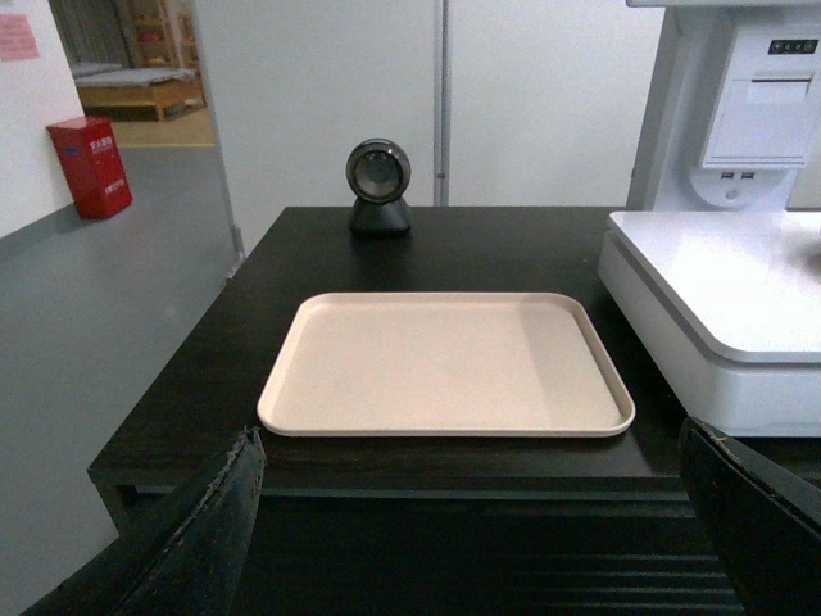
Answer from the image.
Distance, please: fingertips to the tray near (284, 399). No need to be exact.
15 inches
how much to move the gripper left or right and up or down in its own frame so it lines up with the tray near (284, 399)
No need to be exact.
5 inches left / 9 inches down
